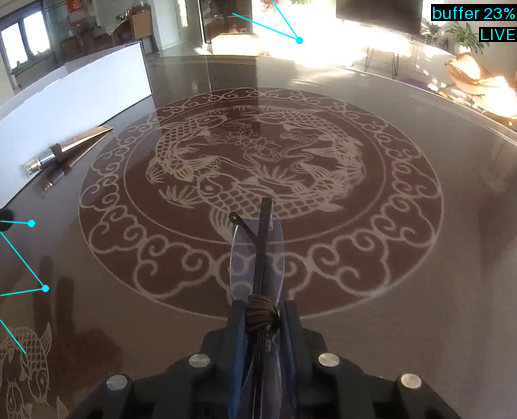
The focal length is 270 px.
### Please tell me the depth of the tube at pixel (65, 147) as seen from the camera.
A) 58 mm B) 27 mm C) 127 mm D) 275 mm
D

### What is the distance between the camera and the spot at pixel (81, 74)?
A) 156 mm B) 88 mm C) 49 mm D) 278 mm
D

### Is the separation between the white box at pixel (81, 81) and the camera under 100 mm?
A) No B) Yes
A

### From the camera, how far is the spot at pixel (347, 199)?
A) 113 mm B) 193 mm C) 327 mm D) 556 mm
B

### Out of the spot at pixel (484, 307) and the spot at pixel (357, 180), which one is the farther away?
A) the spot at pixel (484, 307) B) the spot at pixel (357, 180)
B

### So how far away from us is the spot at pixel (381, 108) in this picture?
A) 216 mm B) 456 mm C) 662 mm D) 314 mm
D

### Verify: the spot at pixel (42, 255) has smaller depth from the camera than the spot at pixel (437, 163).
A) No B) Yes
B

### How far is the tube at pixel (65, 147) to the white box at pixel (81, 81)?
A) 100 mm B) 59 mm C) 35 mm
A

